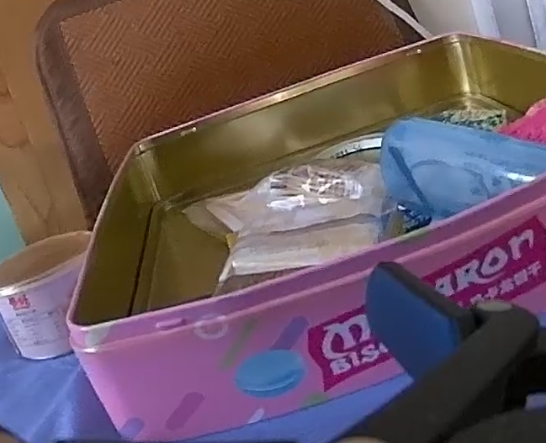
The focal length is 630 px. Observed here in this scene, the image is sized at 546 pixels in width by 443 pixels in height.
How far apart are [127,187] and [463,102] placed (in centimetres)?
28.1

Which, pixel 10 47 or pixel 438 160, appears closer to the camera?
pixel 438 160

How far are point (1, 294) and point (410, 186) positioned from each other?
0.240 m

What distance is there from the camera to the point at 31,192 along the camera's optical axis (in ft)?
1.887

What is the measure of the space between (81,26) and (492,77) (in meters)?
0.353

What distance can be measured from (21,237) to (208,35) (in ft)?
0.810

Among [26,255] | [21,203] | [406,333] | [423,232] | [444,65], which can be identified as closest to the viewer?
[406,333]

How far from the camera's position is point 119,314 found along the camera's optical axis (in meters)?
0.321

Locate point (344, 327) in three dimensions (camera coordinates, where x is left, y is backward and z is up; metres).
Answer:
(-0.028, -0.242, -0.041)

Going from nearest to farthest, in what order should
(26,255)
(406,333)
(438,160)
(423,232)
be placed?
(406,333) → (423,232) → (438,160) → (26,255)

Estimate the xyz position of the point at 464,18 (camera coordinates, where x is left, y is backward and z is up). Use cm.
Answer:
(-20.9, -62.2, 20.7)

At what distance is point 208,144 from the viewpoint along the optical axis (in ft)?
1.669

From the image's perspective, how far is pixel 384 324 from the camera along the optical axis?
127 mm

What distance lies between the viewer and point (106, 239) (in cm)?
34.3

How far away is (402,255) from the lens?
0.232m

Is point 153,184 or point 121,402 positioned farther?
point 153,184

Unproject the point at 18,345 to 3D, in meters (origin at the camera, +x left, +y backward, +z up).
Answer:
(0.155, -0.365, -0.082)

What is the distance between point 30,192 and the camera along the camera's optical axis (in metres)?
0.575

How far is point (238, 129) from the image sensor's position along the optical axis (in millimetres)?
509

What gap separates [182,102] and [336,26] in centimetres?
16.0

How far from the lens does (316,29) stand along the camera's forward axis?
55.8cm

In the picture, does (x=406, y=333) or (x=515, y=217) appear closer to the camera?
(x=406, y=333)

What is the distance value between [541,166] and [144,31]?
15.02 inches
